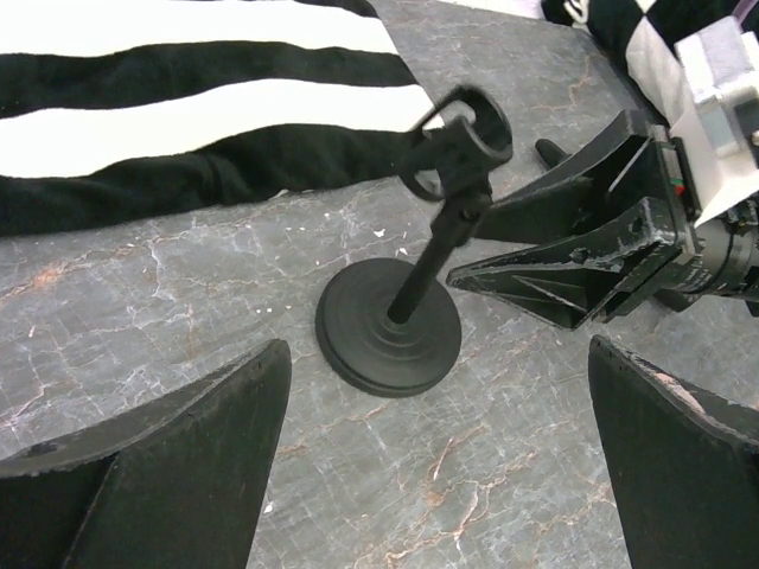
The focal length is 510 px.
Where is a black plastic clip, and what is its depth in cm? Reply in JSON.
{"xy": [466, 148], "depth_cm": 22.2}
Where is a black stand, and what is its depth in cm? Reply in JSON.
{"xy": [389, 320], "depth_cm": 37.5}
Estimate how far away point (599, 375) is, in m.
0.138
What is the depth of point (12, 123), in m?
0.330
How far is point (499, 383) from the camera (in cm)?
41.0
